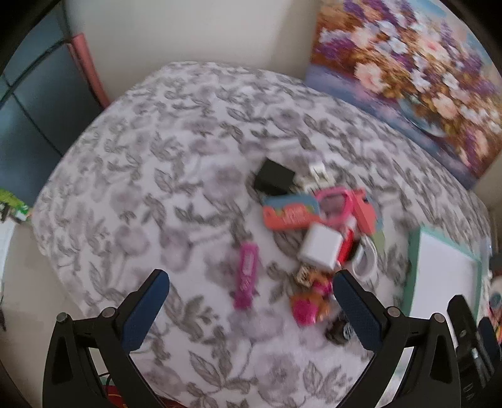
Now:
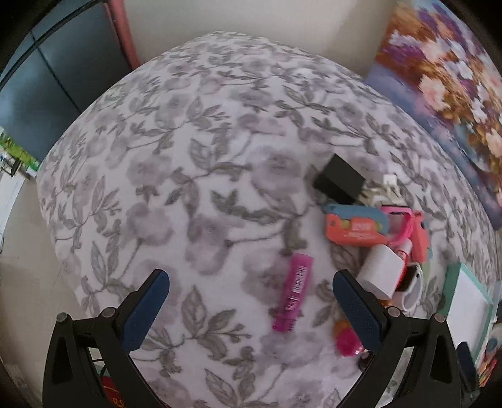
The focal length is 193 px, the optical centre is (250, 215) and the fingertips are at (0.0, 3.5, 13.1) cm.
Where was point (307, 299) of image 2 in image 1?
[259, 280]
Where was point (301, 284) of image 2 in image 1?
[250, 267]
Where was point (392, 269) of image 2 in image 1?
[329, 242]
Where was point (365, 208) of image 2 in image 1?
[296, 196]
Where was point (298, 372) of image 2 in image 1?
[267, 346]
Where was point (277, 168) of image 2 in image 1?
[222, 180]
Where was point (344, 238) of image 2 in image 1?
[280, 225]
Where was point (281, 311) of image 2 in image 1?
[239, 292]
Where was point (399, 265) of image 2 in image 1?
[336, 238]
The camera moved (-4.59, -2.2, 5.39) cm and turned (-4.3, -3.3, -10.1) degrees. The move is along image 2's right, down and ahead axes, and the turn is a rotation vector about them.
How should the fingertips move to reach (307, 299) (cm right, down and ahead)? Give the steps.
Match in image 1: (259, 280)
Lens distortion: too large to triangulate
Estimated depth ≈ 17.9 cm
Right of the camera ≈ 5.9 cm
Down from the camera ≈ 8.6 cm
Offset = (right, down, depth) − fingertips = (5.9, 8.6, 17.9) − (0.0, 3.5, 13.1) = (5.9, 5.1, 4.8) cm
Would closing now pinch that exact spot? no
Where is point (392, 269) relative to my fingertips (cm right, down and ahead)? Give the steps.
Match in image 1: (329, 242)
Lens distortion: too large to triangulate
Estimated depth ≈ 14.6 cm
Right of the camera ≈ 14.0 cm
Down from the camera ≈ 5.2 cm
Offset = (right, down, depth) − fingertips = (14.0, 5.2, 14.6) − (0.0, 3.5, 13.1) = (14.0, 1.7, 1.5) cm
Would closing now pinch that exact spot? no
